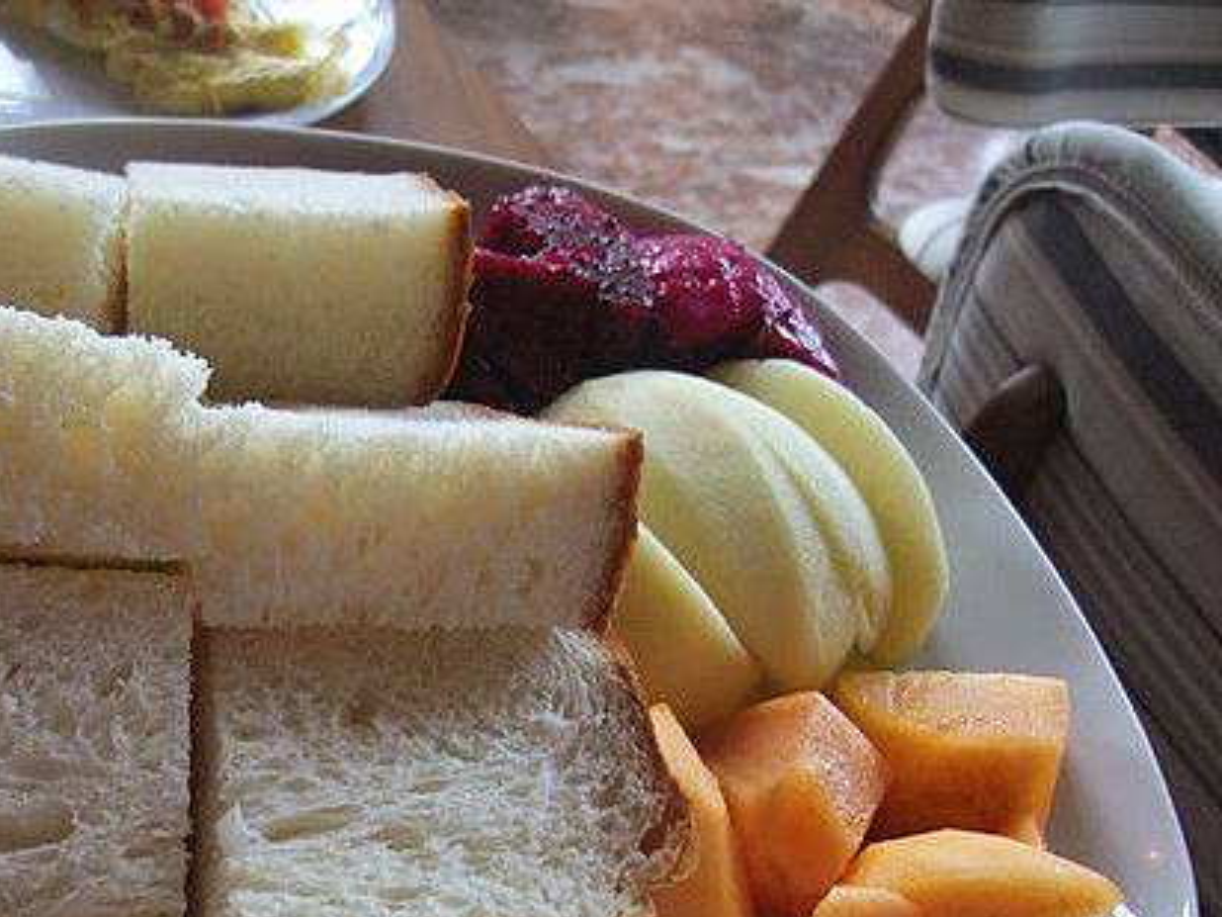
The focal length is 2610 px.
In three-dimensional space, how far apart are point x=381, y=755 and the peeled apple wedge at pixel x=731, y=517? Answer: ~0.081 m.
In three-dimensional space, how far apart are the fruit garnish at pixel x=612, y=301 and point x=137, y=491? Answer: ~0.118 m.
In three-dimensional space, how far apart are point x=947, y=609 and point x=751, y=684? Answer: ~0.059 m.
